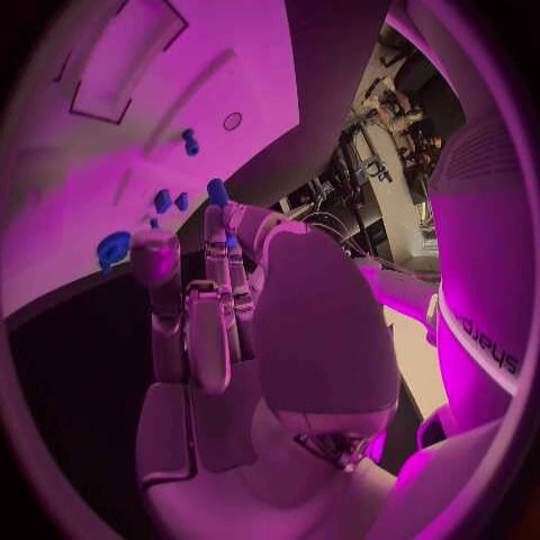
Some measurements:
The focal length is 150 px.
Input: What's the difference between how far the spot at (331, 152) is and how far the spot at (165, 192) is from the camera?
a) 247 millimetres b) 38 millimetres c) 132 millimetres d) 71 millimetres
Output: a)
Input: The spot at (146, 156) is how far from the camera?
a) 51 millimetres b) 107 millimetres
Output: b)
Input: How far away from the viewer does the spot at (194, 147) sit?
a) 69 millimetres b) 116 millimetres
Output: b)
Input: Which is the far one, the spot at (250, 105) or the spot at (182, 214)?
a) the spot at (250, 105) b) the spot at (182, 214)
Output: b)
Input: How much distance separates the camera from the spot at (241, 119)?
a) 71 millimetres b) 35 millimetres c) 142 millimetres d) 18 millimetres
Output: c)
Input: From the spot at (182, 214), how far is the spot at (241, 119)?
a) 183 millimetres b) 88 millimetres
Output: a)
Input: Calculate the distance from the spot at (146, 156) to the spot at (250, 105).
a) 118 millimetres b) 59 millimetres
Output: a)
